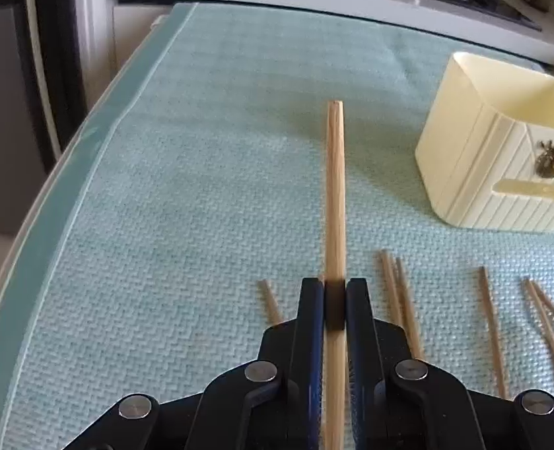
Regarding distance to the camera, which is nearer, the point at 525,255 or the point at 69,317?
the point at 69,317

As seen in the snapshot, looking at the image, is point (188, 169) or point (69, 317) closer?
point (69, 317)

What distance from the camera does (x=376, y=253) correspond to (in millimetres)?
331

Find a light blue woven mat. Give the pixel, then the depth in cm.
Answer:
[202,186], 36.4 cm

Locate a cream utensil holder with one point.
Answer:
(516, 160)

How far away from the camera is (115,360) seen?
0.246 m

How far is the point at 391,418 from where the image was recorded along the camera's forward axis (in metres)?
0.066

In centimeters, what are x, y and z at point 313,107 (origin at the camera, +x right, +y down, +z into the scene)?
(4.2, -14.0, 47.2)

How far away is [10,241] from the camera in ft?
3.796

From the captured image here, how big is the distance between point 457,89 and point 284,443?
0.344 meters

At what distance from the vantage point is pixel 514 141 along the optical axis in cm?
27.8

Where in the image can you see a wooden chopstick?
(334, 199)

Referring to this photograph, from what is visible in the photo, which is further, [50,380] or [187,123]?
[187,123]

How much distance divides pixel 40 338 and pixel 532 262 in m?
0.417

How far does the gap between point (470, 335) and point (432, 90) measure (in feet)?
1.326

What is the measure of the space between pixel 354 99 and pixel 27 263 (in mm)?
420

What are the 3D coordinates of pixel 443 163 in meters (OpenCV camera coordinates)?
(0.154, -0.056, 0.354)

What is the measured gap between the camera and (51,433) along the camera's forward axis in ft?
0.661

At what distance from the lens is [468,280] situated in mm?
317

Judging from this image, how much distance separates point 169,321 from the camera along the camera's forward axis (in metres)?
0.272
